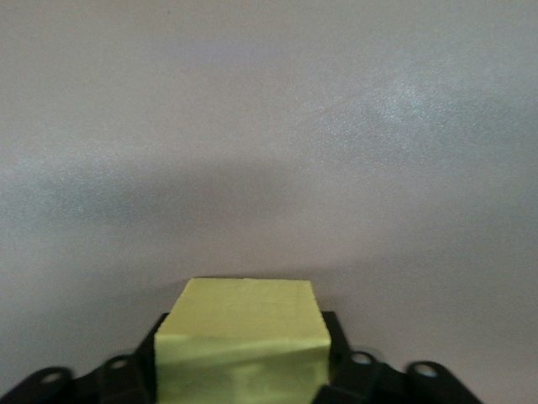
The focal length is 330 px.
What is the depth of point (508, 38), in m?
0.16
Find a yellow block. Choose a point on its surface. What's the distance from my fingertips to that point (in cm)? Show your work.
Where the fingertips would meet: pixel (249, 321), depth ≈ 16.4 cm
Yellow block: pixel (239, 341), depth ≈ 11.6 cm
Ahead = object depth - fingertip depth = 11.6 - 16.4 = -4.8 cm
Right of the fingertips ≈ 0.0 cm
Down from the fingertips ≈ -1.0 cm
Straight-line distance = √(ahead² + right² + down²) = √((-4.8)² + 0.0² + (-1.0)²) = 4.9 cm
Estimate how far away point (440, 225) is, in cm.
17.5
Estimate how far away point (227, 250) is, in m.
0.17
